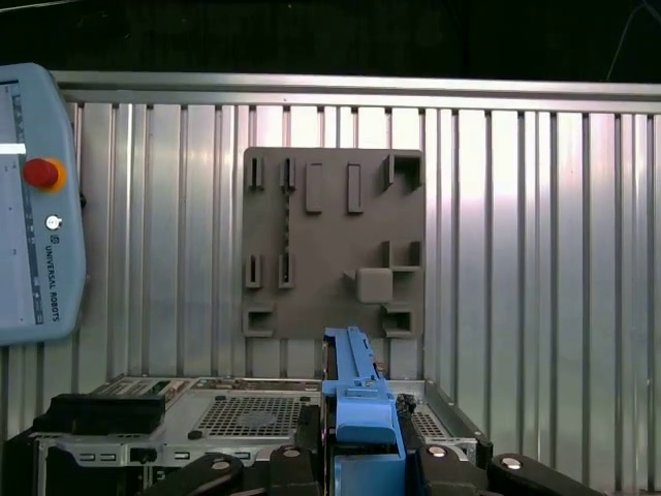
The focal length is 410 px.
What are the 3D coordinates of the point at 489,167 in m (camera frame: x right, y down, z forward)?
(0.187, -0.100, 0.480)

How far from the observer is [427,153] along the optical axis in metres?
0.48

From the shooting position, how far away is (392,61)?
1298 mm

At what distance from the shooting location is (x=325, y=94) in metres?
0.47

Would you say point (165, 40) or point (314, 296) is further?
point (165, 40)

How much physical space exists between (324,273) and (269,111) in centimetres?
19.8

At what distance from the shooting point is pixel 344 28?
50.99 inches

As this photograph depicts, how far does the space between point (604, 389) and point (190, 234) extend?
51.9 centimetres

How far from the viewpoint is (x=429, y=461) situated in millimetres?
106

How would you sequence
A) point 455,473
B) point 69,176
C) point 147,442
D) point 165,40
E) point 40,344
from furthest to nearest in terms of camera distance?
point 165,40 > point 40,344 > point 69,176 > point 147,442 > point 455,473

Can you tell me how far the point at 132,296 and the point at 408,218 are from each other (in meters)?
0.33

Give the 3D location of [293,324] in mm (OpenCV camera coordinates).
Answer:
(-42, 81, 462)

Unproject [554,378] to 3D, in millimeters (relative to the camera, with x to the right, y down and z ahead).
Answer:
(264, 149, 478)

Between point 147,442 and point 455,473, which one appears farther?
point 147,442

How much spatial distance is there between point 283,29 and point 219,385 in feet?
3.98

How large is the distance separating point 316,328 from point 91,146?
0.33 m

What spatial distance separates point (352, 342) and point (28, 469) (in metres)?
0.27

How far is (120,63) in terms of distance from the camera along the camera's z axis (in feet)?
4.21

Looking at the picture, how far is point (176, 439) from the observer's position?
1.000 feet

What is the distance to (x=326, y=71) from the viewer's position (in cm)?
129.6

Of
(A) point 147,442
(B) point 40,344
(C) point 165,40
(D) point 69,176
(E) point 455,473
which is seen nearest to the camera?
(E) point 455,473

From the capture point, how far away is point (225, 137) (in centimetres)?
47.0

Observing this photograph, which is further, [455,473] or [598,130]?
[598,130]
